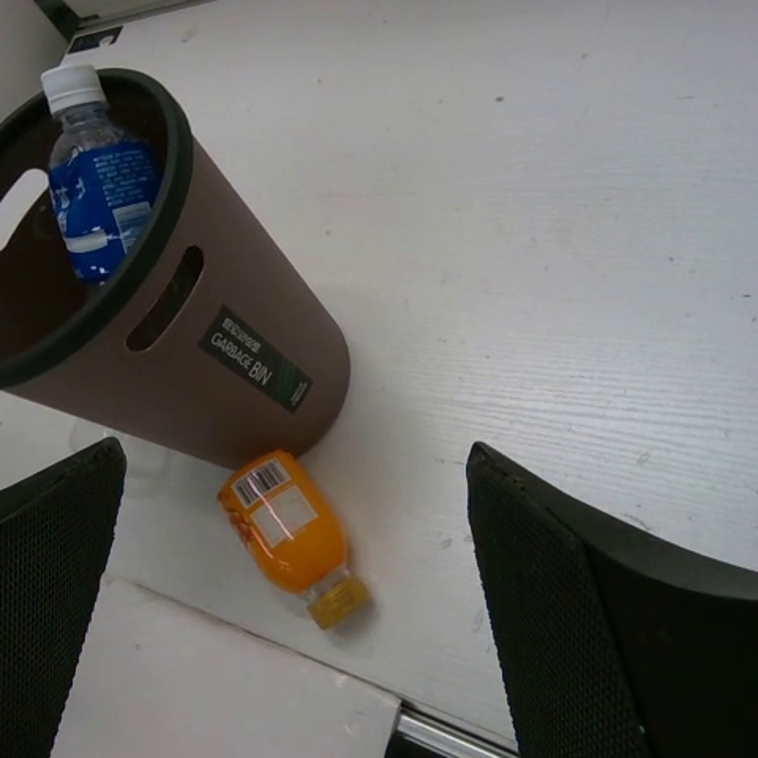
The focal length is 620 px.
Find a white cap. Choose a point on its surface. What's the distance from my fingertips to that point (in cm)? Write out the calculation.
Where the fingertips would meet: at (293, 457), depth ≈ 14.9 cm
White cap: at (71, 86), depth ≈ 32.9 cm
Forward = object depth - fingertip depth = 32.9 - 14.9 = 18.0 cm
Right of the fingertips ≈ -12.7 cm
Down from the fingertips ≈ -17.9 cm
Total distance = sqrt(forward^2 + right^2 + down^2) = sqrt(18.0^2 + (-12.7)^2 + (-17.9)^2) = 28.4 cm
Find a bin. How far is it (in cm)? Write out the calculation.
Pixel: (204, 351)
Edge pixels: (102, 423), (190, 133)
Size in the image = sqrt((190 - 102)^2 + (423 - 133)^2) = 303 px
True size ≈ 16.1 cm
Depth = focal length * true size / size in the image = 620 * 16.1 / 303 = 32.9 cm
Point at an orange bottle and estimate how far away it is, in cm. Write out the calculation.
Pixel: (281, 517)
Edge pixels: (248, 464), (345, 617)
Size in the image = sqrt((345 - 248)^2 + (617 - 464)^2) = 181 px
True size ≈ 11.8 cm
Depth = focal length * true size / size in the image = 620 * 11.8 / 181 = 40.4 cm
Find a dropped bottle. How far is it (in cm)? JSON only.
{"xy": [103, 169], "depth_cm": 33.1}
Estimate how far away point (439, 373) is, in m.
0.463
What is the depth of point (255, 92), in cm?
69.2
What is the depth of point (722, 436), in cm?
36.5
